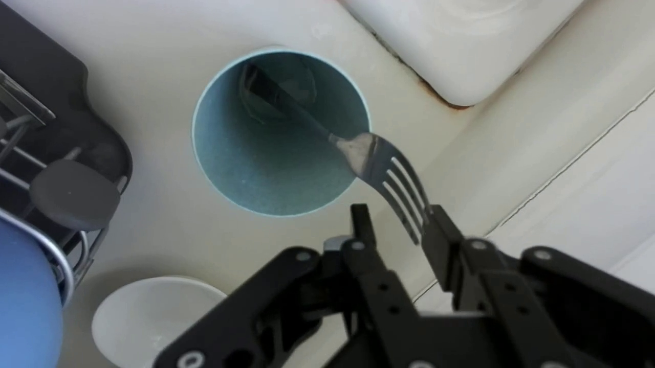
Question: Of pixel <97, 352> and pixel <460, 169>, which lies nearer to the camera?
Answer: Looks like pixel <460, 169>.

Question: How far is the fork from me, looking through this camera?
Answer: The fork sits about 194 mm away.

